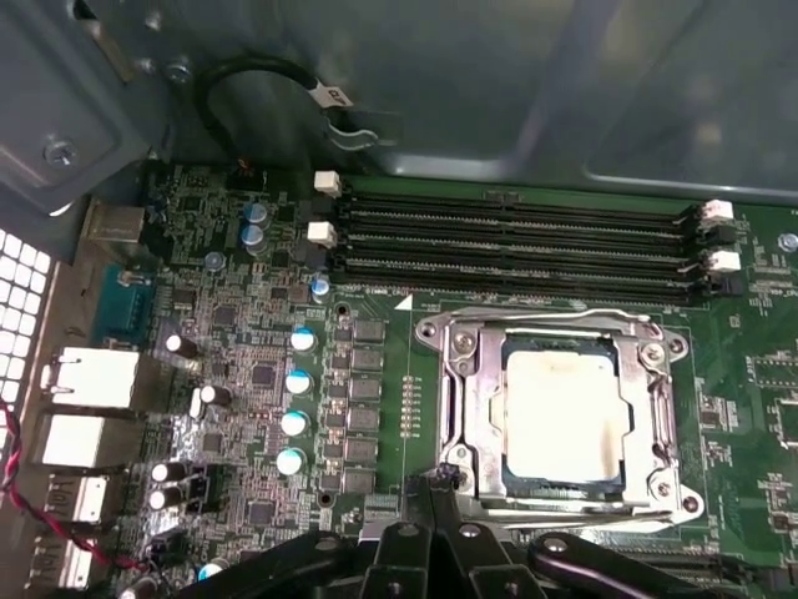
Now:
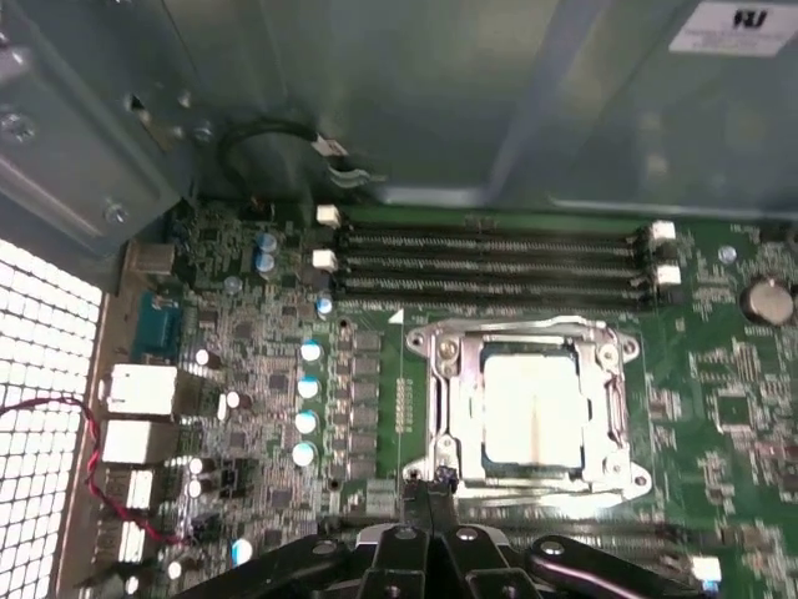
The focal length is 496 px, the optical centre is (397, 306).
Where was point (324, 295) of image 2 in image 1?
[321, 276]
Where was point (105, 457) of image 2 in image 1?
[45, 458]
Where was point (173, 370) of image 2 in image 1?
[135, 355]
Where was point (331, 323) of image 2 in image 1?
[327, 309]
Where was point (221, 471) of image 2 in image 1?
[190, 479]
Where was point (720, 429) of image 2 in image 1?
[784, 445]
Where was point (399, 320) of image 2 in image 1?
[407, 306]
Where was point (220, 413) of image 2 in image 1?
[193, 410]
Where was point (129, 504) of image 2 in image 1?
[75, 517]
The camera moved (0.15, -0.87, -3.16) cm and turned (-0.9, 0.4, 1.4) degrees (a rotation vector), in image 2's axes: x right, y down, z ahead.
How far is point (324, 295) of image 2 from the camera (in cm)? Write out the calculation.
Same point in image 1: (321, 276)
Lens distortion: small
With the camera's turn undone = (321, 276) rotated by (0.9, -0.4, -1.4) degrees = (317, 270)
Shift in y = 270 - 295 = -25 px
Pixels from centre = 270 - 306 = -36 px
Depth = (focal length * move down - pixels from centre * move ahead) / shift = (496 * (-0.87) - (-36) * (-3.16)) / (-25) = (-431.52 - 113.76) / (-25) = -545.28 / (-25) = 21.8 cm
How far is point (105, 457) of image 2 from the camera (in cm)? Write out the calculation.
Same point in image 1: (45, 458)
Lens distortion: small
With the camera's turn undone = (45, 458) rotated by (0.9, -0.4, -1.4) degrees = (45, 459)
Shift in x = 45 - 105 = -60 px
Pixels from centre = 45 - 397 = -352 px
Depth = (focal length * move right - pixels from centre * move ahead) / shift = (496 * 0.15 - (-352) * (-3.16)) / (-60) = (74.4 - 1112.32) / (-60) = -1037.92 / (-60) = 17.3 cm
